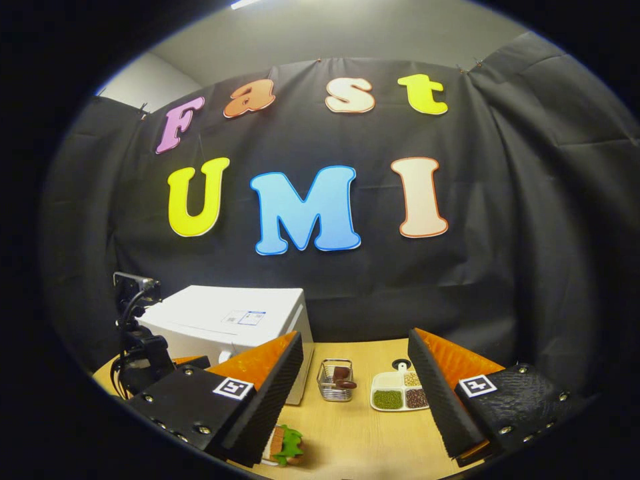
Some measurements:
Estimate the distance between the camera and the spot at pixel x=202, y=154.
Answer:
Around 70cm
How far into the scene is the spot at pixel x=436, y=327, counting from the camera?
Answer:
Around 61cm
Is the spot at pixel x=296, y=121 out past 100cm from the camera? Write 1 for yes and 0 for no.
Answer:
0
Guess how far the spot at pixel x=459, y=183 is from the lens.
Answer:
Around 61cm
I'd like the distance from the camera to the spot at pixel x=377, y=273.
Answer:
Around 67cm
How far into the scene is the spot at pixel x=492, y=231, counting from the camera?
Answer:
Around 56cm
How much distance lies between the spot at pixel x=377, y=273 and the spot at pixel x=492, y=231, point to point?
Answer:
Around 45cm
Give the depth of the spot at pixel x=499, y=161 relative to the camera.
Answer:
Around 53cm
